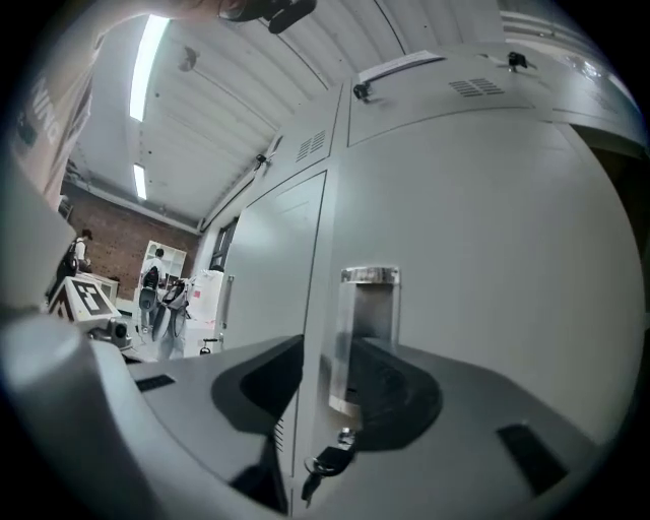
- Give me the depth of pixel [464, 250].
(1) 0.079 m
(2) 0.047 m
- 1
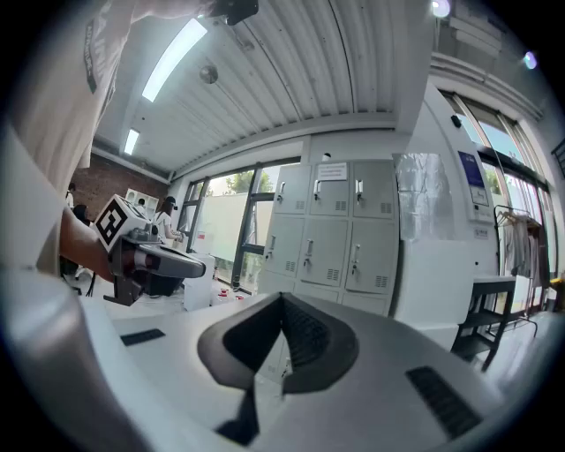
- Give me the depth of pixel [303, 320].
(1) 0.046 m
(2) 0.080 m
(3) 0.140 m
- 2
